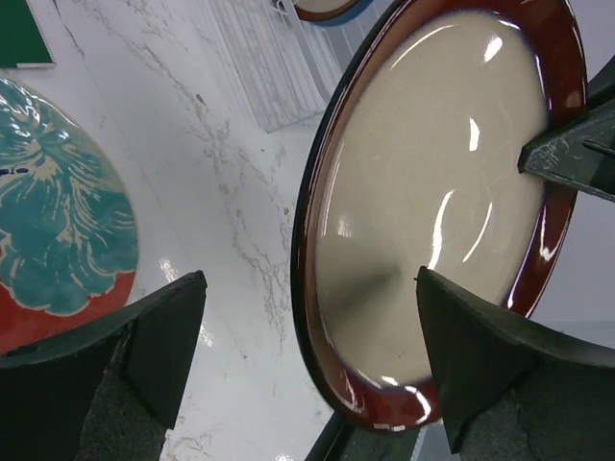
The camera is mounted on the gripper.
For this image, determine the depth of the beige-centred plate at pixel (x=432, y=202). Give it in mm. 171 mm
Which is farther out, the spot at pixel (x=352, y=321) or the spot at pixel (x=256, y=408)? The spot at pixel (x=256, y=408)
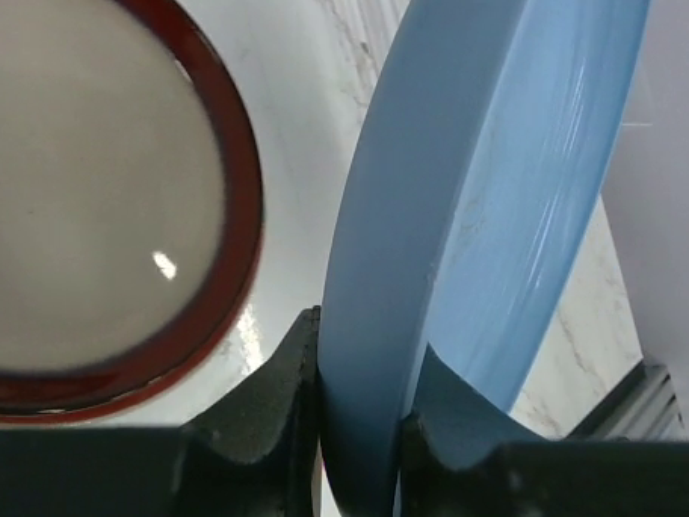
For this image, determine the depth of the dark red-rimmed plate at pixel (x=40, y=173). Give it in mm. 245 mm
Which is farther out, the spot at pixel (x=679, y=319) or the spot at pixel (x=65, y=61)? The spot at pixel (x=679, y=319)
